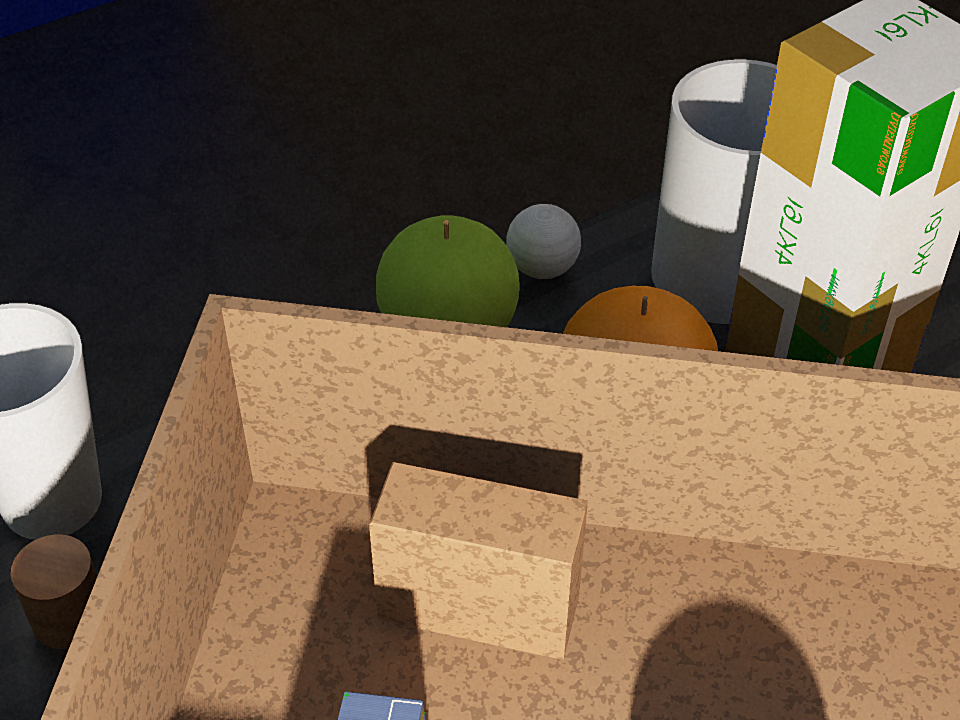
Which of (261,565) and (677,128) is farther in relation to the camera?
(677,128)

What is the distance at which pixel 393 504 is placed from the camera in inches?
23.26

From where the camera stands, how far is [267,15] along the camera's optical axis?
7.471 ft

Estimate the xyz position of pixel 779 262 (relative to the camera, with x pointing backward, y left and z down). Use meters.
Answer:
(-0.650, -0.134, -0.043)

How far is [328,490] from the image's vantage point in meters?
0.685

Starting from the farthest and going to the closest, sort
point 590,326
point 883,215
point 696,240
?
point 696,240
point 590,326
point 883,215

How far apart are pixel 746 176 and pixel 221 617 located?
0.316 m

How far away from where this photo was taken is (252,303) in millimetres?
605

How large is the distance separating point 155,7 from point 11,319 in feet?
5.793

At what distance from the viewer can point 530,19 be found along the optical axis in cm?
227.1

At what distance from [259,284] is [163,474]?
1.339m

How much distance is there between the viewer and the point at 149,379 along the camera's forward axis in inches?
69.39

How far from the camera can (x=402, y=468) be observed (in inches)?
23.76

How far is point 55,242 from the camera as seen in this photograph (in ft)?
6.319

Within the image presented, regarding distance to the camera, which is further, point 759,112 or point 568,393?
point 759,112

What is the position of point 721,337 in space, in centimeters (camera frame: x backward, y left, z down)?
(-75.7, -12.5, -1.2)

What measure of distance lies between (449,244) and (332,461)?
122 millimetres
